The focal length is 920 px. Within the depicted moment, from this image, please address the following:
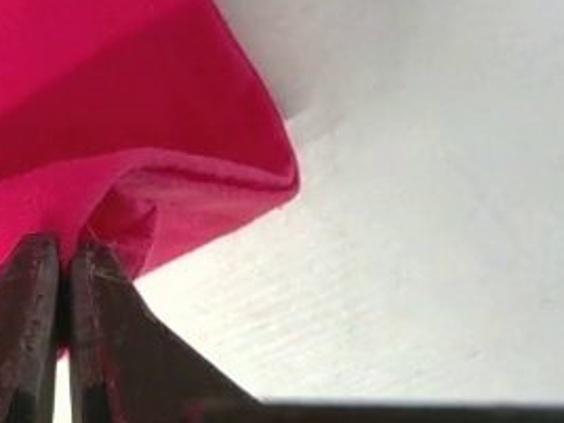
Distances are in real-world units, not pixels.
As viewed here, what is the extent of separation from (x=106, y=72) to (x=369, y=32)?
0.064m

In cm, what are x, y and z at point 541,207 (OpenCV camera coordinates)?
(6.5, -0.2, 25.8)

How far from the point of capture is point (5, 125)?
0.221 metres

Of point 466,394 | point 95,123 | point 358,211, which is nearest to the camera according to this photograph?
point 95,123

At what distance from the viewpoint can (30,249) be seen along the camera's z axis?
12.9 centimetres

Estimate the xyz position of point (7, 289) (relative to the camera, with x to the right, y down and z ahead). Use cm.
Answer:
(-3.4, 1.0, 11.1)

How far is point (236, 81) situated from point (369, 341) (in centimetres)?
8.8

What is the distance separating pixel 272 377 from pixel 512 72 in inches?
4.18

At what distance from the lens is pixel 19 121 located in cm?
22.1

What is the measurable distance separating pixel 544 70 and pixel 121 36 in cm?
10.4

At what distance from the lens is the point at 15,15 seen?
0.211 metres

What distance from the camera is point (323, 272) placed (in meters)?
0.258

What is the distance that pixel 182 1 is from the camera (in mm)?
216

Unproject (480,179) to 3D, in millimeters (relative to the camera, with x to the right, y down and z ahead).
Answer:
(49, -9, 251)

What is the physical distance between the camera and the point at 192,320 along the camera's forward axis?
0.261m

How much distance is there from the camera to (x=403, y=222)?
0.254 metres

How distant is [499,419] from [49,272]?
0.319 ft

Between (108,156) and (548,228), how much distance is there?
118 millimetres

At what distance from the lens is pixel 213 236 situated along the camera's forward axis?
0.811ft

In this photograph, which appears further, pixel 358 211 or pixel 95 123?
pixel 358 211

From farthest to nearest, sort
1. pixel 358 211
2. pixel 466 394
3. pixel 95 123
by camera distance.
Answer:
pixel 466 394
pixel 358 211
pixel 95 123

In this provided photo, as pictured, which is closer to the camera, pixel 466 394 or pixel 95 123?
pixel 95 123
